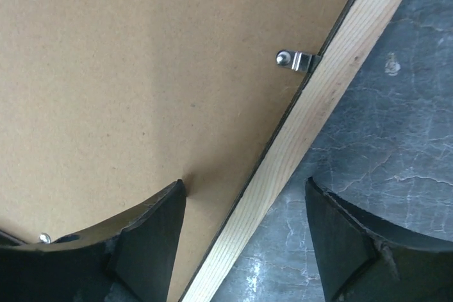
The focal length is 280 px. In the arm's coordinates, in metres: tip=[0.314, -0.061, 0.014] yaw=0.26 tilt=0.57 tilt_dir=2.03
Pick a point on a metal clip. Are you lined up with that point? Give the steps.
Metal clip: pixel (300, 61)
Spot straight below the gripper: (244, 186)
Error right in the picture ≈ 0.026 m
Error up in the picture ≈ 0.063 m
Picture right, in the arm's axes = (cos(yaw), sin(yaw)) = (cos(0.26), sin(0.26)) = (0.966, 0.257)
Picture up, in the arm's axes = (-sin(yaw), cos(yaw)) = (-0.257, 0.966)
Move = error right * picture right + error up * picture up = 0.026 * (0.966, 0.257) + 0.063 * (-0.257, 0.966) = (0.009, 0.068) m
Target = tip + move = (0.314, -0.061) + (0.009, 0.068) = (0.323, 0.007) m
Length of the move = sqrt(0.009^2 + 0.068^2) = 0.069 m
Lined up (within 0.02 m)? 0.069 >= 0.02, so no
